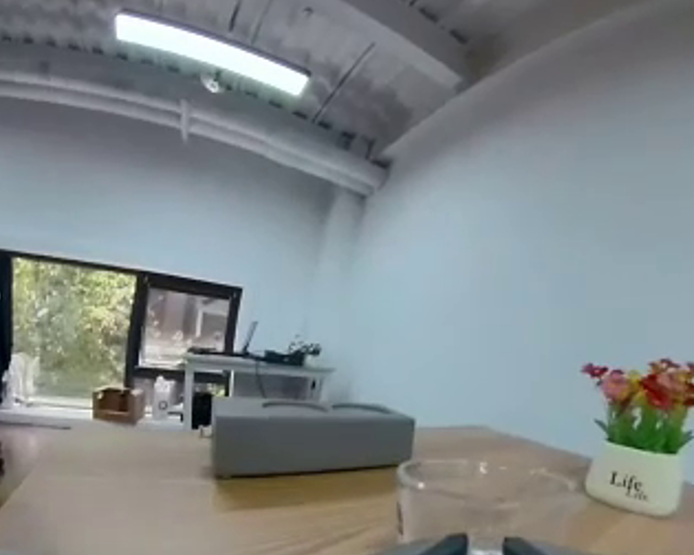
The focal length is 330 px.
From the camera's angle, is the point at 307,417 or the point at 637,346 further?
the point at 637,346

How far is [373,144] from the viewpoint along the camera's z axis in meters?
3.539

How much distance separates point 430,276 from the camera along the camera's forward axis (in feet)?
6.542

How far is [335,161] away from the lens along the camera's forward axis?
3178 mm

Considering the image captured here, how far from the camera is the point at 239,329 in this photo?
133.65 inches

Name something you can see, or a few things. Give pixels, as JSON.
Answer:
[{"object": "clear glass cup", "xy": [476, 485]}]

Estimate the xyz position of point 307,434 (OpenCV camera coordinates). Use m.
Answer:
(-0.052, 0.167, 0.353)

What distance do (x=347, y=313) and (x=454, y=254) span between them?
1348mm

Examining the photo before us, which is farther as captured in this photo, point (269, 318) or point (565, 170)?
point (269, 318)

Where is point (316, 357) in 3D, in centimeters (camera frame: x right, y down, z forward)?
(-25.6, 61.0, 265.3)

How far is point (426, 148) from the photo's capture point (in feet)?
8.468

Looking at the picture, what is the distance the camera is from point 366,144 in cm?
359.1

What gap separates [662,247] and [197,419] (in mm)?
3459

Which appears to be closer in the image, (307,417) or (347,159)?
(307,417)

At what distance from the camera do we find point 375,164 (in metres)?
3.283

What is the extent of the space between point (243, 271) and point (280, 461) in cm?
325.7

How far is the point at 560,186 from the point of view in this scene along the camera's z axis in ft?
4.180

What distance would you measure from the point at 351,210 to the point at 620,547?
343.8cm
